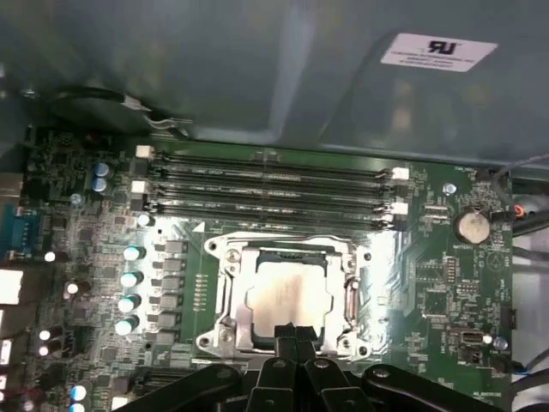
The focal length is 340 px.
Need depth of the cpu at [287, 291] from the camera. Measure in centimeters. 19.9 cm
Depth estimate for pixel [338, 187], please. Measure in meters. 0.213 m
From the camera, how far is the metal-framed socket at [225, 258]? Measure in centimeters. 20.2 cm
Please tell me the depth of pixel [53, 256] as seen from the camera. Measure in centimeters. 18.8 cm
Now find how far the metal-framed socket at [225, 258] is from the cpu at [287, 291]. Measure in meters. 0.042 m
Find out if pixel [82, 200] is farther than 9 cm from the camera Yes
